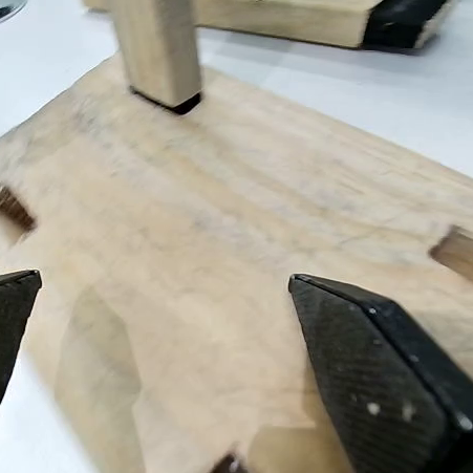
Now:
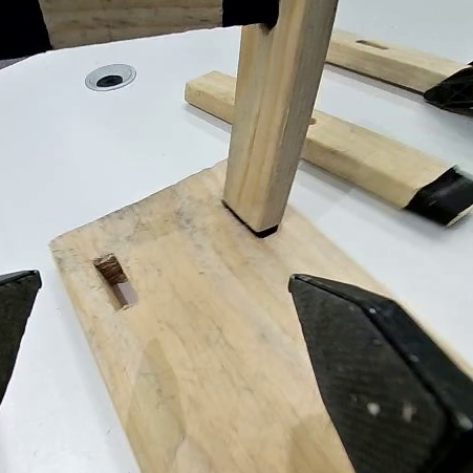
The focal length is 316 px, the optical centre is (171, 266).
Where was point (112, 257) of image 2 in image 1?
[4, 187]
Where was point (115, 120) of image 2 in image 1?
[10, 51]
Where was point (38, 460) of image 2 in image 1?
out of view
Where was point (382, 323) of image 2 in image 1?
on the gripper
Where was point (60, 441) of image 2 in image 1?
out of view
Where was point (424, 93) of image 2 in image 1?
out of view
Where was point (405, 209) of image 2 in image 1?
[361, 47]
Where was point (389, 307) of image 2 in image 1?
on the gripper
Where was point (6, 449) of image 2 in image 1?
out of view
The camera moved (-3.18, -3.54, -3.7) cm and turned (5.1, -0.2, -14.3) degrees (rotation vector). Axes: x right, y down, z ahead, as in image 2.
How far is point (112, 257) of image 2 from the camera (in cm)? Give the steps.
Same point in image 1: (4, 187)
Lens distortion: small
Corrected for the turn = (4, 187) rotated by (-5.1, 0.2, 14.3) degrees = (30, 179)
Parallax in x = 30 - 112 = -82 px
Pixels from centre = 30 - 171 = -141 px
Depth = (focal length * move right - pixels from centre * move ahead) / parallax = (316 * (-3.18) - (-141) * (-3.7)) / (-82) = (-1004.88 - 521.7) / (-82) = -1526.58 / (-82) = 18.6 cm
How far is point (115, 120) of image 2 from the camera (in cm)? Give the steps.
Same point in image 1: (10, 51)
Lens distortion: small
Corrected for the turn = (10, 51) rotated by (-5.1, 0.2, 14.3) degrees = (72, 60)
Parallax in y = 60 - 120 = -60 px
Pixels from centre = 60 - 266 = -206 px
Depth = (focal length * move down - pixels from centre * move ahead) / parallax = (316 * (-3.54) - (-206) * (-3.7)) / (-60) = (-1118.64 - 762.2) / (-60) = -1880.84 / (-60) = 31.3 cm
